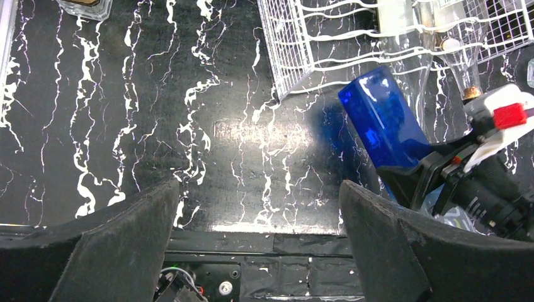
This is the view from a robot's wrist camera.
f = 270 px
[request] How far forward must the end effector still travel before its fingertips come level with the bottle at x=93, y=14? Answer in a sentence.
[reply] The remaining forward travel before the fingers are even with the bottle at x=93, y=14 is 32.0 cm.
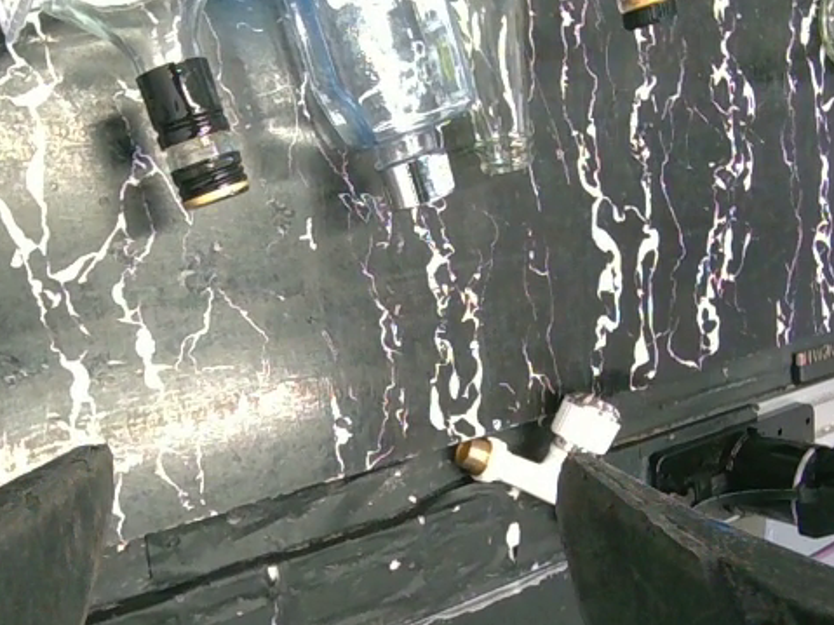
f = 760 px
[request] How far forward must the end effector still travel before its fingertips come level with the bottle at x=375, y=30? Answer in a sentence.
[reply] The remaining forward travel before the fingers are even with the bottle at x=375, y=30 is 22.7 cm.
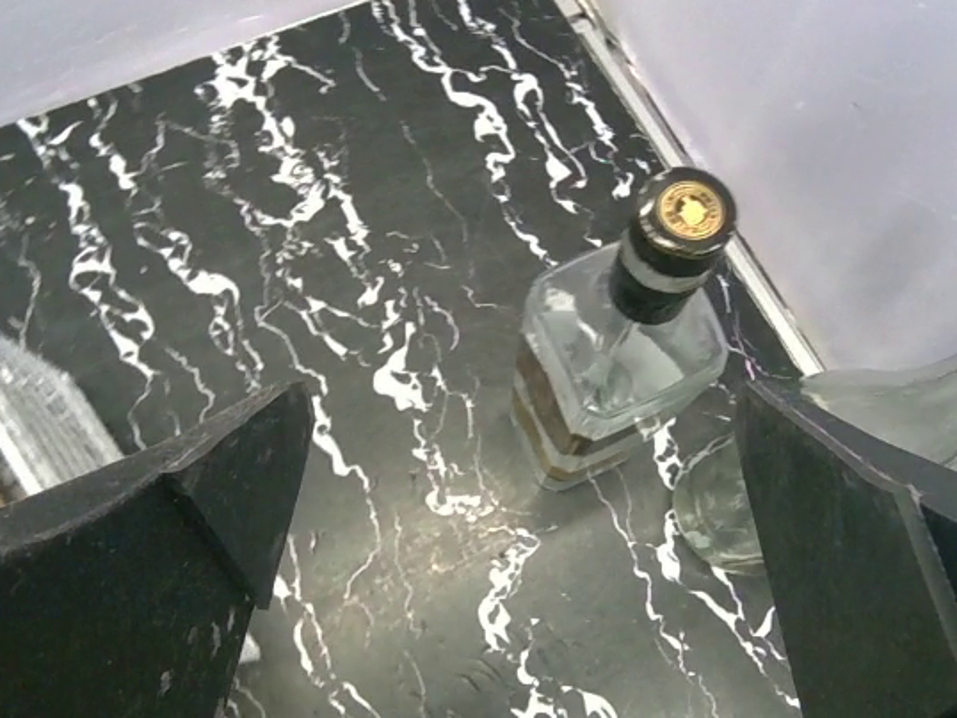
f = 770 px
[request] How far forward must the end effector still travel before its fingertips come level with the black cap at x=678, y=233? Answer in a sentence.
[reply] The remaining forward travel before the fingers are even with the black cap at x=678, y=233 is 7.1 cm.
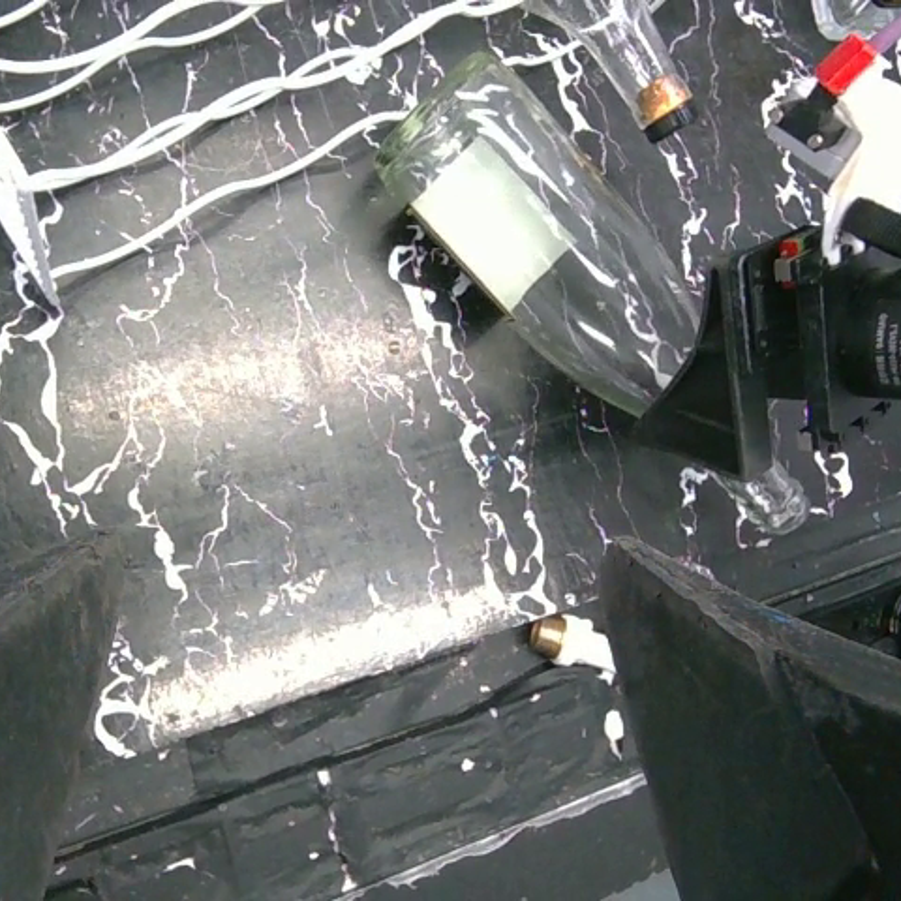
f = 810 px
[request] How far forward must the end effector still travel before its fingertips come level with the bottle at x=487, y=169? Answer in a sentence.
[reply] The remaining forward travel before the fingers are even with the bottle at x=487, y=169 is 27.3 cm.
